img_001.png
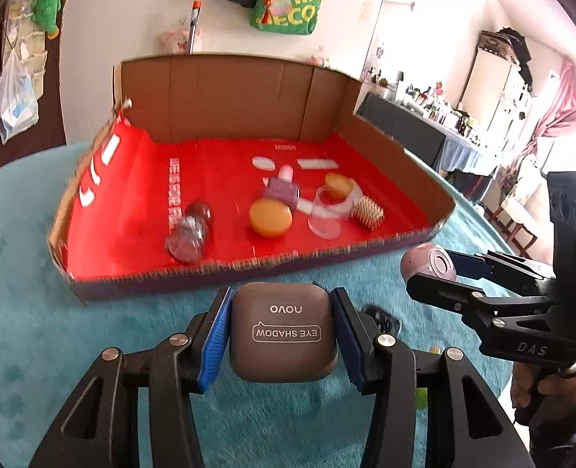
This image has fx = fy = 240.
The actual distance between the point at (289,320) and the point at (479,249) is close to 35.9 cm.
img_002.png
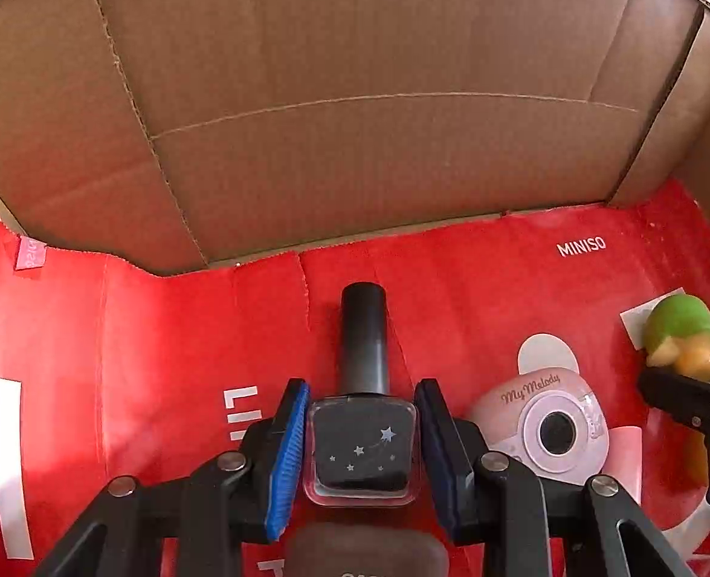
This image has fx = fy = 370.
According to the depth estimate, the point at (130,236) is 12.3 cm from the camera.
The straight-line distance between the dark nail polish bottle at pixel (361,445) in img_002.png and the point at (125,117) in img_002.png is 11.7 cm.
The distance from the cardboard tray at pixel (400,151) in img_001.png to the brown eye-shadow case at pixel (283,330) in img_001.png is 27.8 cm.
